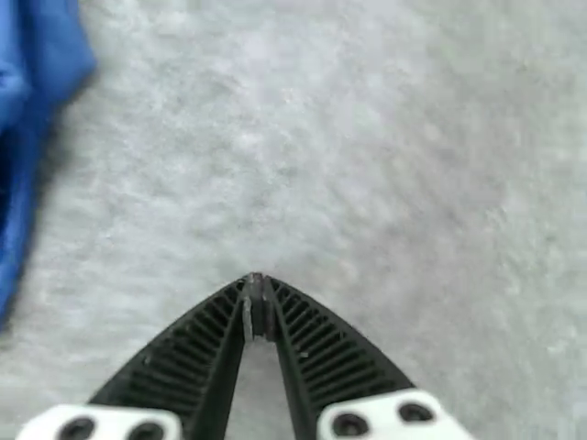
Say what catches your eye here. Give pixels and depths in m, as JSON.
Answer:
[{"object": "blue shirt", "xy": [23, 110], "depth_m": 0.098}, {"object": "bare grey table", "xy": [385, 137], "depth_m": 0.125}]

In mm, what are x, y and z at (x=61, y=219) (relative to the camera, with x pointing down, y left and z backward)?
(1, 59, -111)

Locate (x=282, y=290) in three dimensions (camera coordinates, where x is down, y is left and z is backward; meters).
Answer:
(0.020, 0.001, -0.115)

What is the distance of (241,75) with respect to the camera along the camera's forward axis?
0.376 feet

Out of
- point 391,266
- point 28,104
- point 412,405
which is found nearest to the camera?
point 412,405

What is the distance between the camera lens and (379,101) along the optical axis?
12.3 cm

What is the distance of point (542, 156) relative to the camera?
0.446 feet

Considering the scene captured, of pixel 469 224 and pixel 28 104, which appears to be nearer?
pixel 28 104

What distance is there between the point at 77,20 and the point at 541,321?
0.554 feet

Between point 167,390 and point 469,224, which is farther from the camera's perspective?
point 469,224

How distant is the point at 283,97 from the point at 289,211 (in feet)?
0.106

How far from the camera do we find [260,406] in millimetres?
128

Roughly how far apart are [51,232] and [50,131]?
26mm

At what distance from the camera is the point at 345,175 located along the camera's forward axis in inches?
4.88

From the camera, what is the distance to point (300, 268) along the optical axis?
12.5 cm

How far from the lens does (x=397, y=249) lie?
13.1 centimetres

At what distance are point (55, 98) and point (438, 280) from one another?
122 mm

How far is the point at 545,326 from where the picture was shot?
0.145 m
